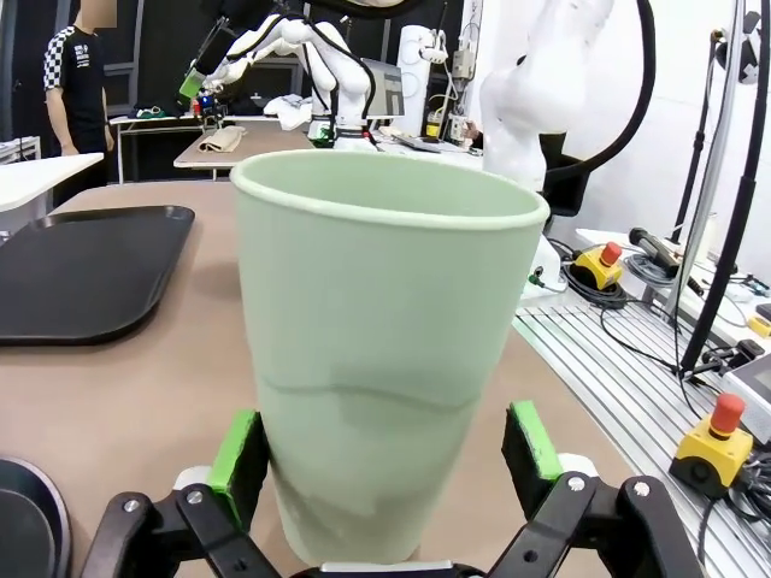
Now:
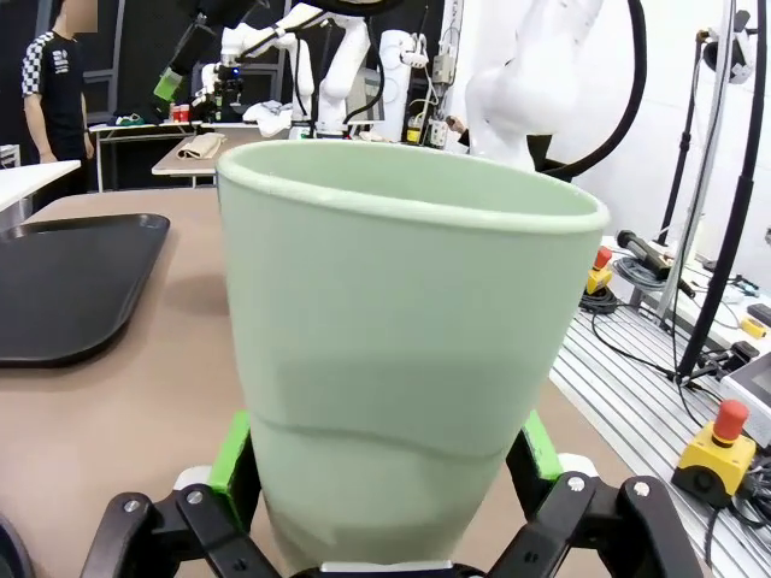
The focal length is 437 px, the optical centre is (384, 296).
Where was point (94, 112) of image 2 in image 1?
[115, 105]
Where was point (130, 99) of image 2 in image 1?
[151, 91]
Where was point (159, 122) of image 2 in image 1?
[180, 114]
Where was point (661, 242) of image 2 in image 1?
[674, 240]
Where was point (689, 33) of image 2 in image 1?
[703, 33]
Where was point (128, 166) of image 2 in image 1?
[148, 158]
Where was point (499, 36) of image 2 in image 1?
[518, 32]
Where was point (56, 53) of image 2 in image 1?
[77, 48]
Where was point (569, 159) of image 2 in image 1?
[584, 156]
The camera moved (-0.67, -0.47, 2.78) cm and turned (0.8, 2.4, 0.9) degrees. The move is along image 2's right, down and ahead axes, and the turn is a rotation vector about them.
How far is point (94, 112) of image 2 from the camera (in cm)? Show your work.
Match in image 1: (115, 105)
Lens distortion: too large to triangulate
Depth ≈ 351.4 cm
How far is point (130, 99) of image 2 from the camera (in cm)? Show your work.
Match in image 1: (151, 91)
Lens distortion: too large to triangulate
Depth ≈ 357.8 cm
